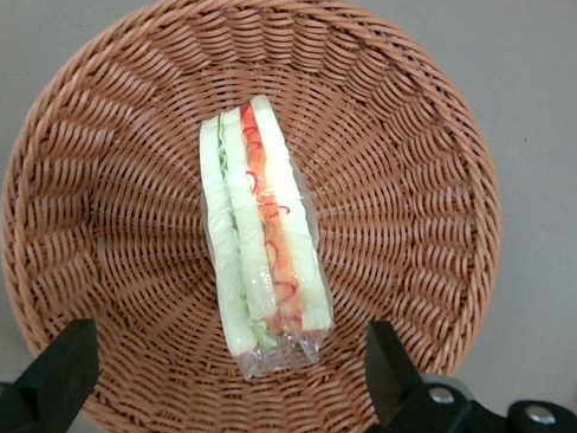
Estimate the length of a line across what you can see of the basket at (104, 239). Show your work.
Actual size ~ 29.0 cm
Edge pixels: (1, 220), (498, 220)
Size in pixels = 498 - 1 = 497 px
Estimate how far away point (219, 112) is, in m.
0.299
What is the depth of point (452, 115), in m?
0.265
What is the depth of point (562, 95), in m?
0.324
